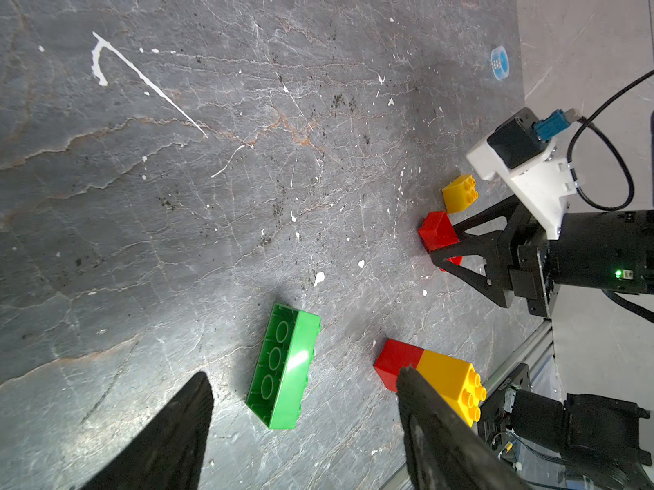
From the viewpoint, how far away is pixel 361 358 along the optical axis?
253 mm

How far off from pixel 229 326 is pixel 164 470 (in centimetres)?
10.9

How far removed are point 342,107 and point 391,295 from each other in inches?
6.94

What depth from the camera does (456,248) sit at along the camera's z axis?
11.37 inches

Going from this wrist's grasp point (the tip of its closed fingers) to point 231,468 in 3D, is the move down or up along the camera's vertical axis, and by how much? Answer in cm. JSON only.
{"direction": "down", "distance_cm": 8.4}

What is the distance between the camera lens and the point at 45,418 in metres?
0.116

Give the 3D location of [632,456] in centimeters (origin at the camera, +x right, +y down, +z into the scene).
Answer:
(32.9, 21.5, 33.5)

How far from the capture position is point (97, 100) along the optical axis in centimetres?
12.9

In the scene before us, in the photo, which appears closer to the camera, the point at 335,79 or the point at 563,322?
the point at 335,79

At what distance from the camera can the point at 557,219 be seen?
0.232 meters

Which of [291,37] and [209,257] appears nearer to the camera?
[209,257]

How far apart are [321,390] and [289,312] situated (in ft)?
0.263

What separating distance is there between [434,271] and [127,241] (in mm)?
313

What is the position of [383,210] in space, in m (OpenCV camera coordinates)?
(0.056, -0.033, 0.281)

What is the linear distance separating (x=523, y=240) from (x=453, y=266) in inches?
2.91

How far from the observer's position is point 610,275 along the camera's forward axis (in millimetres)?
224

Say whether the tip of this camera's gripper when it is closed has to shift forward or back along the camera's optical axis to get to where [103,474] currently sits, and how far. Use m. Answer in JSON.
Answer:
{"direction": "back", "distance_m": 0.042}

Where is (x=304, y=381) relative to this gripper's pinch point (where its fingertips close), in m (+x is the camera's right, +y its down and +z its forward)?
(-0.007, 0.032, 0.075)

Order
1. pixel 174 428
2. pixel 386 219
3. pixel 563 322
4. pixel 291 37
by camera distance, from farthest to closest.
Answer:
pixel 563 322 → pixel 386 219 → pixel 291 37 → pixel 174 428

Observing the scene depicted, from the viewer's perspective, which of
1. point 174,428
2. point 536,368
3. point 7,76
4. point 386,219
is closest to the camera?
point 174,428

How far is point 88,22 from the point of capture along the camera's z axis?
126 millimetres

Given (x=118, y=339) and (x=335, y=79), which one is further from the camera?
(x=335, y=79)

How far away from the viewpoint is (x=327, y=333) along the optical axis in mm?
227

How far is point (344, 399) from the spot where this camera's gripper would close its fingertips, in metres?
0.162

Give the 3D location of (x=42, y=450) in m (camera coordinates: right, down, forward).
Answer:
(-0.127, 0.086, 0.115)

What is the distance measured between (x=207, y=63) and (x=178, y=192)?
0.266 ft

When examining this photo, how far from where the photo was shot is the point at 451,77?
0.390 metres
